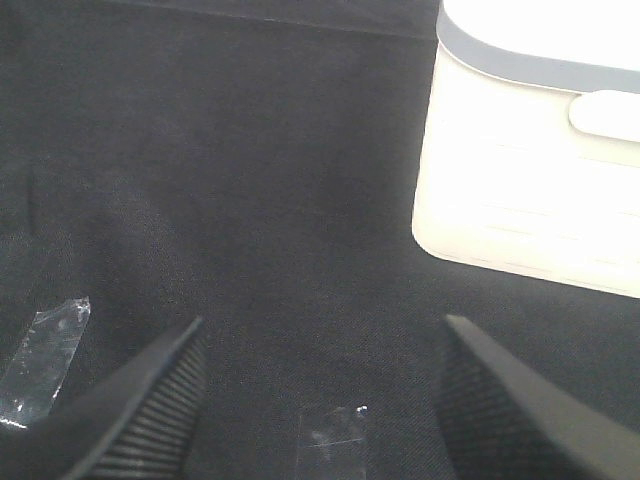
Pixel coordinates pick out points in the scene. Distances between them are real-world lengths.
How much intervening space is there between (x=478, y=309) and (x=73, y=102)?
0.46 metres

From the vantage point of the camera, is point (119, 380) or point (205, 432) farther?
point (205, 432)

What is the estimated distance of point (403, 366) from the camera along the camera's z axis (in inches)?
14.39

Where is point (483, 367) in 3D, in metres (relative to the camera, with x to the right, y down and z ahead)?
(0.030, 0.027, 0.093)

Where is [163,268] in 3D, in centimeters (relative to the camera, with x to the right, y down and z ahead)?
(-12.9, 3.8, 41.2)

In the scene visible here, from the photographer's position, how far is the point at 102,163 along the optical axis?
487 mm

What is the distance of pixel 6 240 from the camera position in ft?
1.40

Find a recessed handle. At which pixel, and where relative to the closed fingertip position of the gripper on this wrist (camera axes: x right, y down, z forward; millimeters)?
(612,114), offset (157, -90, 152)

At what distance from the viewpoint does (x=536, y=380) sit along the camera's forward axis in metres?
0.09

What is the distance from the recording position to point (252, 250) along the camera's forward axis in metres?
0.43

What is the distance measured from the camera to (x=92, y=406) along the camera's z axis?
78 millimetres

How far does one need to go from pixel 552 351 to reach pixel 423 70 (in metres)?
0.36

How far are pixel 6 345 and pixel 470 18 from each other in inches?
14.93

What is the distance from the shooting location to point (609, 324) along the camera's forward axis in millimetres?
390

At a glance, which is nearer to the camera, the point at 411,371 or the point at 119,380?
the point at 119,380

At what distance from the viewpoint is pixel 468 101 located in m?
0.30

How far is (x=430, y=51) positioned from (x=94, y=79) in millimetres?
396

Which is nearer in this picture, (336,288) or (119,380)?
(119,380)
